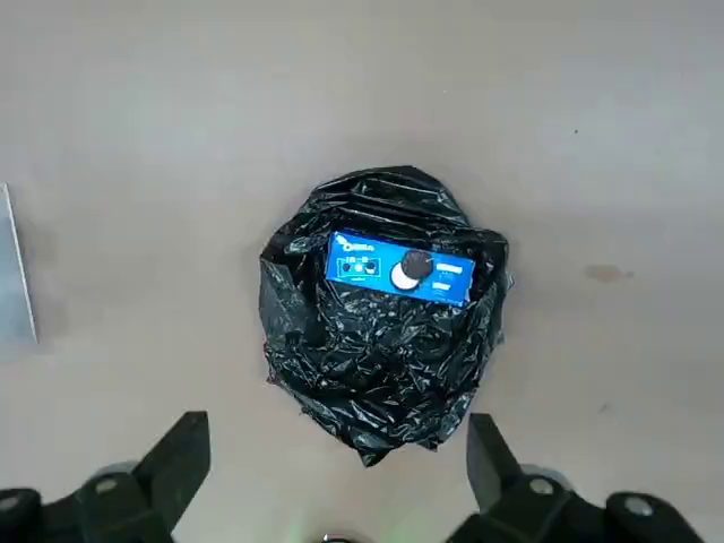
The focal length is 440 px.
Operator: checking depth order, the spot at pixel (233, 310) or the spot at pixel (488, 522) nearer the camera?
A) the spot at pixel (233, 310) B) the spot at pixel (488, 522)
Robot: B) the spot at pixel (488, 522)
Operator: The spot at pixel (144, 112) to the spot at pixel (270, 299), how far?
A) 46.6 centimetres B) 29.0 centimetres
Robot: B) 29.0 centimetres
Operator: Which is farther out, the spot at pixel (645, 526) or the spot at pixel (272, 341)?
A) the spot at pixel (645, 526) B) the spot at pixel (272, 341)
Robot: B) the spot at pixel (272, 341)
Operator: Distance of the spot at pixel (645, 526) relative to the spot at pixel (233, 310)?
A) 34.5 centimetres B) 20.3 centimetres C) 12.0 centimetres D) 58.7 centimetres
Robot: D) 58.7 centimetres
Operator: What's the distance to the spot at pixel (674, 36) from the camera position?
A) 253.5 centimetres B) 115.5 centimetres C) 24.0 centimetres D) 52.6 centimetres
Robot: D) 52.6 centimetres
Operator: What depth would a depth sensor at the camera report for the spot at pixel (144, 112)?
A) 56.0 centimetres B) 110.8 centimetres
Robot: A) 56.0 centimetres
Operator: How much distance separates the camera from the spot at pixel (270, 299)?
A) 27.5 centimetres B) 39.3 centimetres C) 80.4 centimetres D) 56.2 centimetres
Robot: D) 56.2 centimetres
